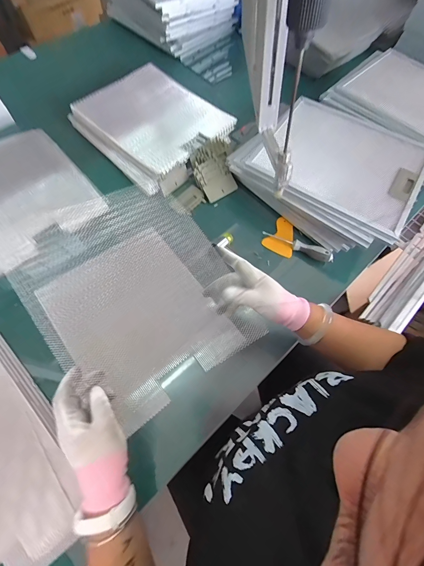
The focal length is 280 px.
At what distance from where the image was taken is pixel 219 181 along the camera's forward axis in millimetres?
674

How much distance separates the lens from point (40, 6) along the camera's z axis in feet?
5.552

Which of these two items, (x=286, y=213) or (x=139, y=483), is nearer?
(x=139, y=483)

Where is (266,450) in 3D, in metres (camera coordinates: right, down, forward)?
(0.059, 0.180, 0.299)

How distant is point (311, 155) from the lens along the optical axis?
78.4 centimetres

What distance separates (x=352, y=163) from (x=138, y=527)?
34.36 inches

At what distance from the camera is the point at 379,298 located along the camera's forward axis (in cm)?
102.0

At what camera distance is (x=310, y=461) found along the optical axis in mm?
285

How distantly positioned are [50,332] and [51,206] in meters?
0.366

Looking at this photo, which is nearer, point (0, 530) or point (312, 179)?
point (0, 530)

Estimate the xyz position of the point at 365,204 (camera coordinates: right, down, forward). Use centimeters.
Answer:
(44.6, -22.9, 80.4)

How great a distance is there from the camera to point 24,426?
43.3cm

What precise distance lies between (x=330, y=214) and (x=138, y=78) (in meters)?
0.635

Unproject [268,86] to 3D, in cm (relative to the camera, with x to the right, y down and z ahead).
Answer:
(5.2, -18.2, 25.6)

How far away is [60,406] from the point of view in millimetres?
330

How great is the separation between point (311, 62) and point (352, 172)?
389 mm

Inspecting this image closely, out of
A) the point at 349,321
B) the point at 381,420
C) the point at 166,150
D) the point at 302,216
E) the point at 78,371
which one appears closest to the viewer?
the point at 381,420

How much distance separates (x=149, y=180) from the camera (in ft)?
2.123

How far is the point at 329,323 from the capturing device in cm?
44.4

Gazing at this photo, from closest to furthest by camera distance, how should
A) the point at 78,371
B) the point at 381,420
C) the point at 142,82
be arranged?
the point at 381,420 < the point at 78,371 < the point at 142,82

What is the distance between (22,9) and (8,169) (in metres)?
1.822

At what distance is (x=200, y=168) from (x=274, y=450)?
23.23 inches

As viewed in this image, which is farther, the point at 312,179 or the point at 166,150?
the point at 312,179
